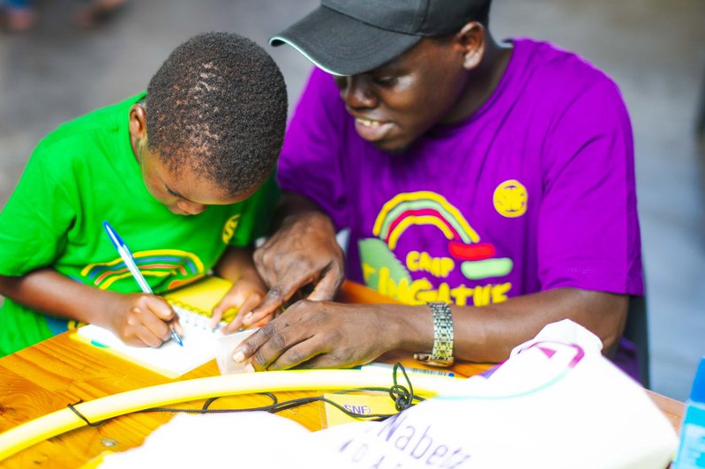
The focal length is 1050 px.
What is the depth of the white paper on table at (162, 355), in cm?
144.6
